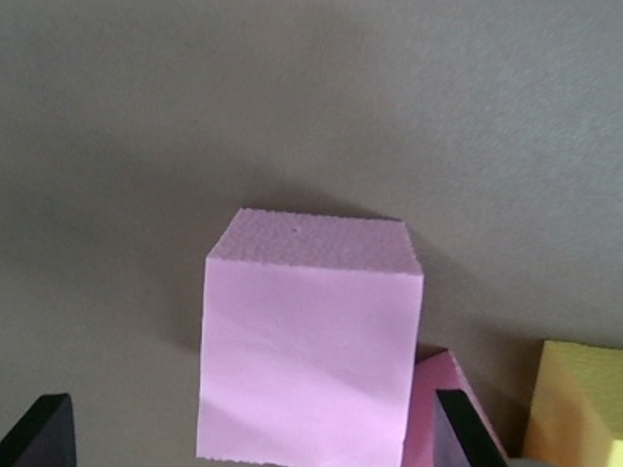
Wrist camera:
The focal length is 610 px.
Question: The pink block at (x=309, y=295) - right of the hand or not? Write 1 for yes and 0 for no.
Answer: 1

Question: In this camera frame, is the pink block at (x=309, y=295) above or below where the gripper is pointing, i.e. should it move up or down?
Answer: up

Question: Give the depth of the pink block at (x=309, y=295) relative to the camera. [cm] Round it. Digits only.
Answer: 16

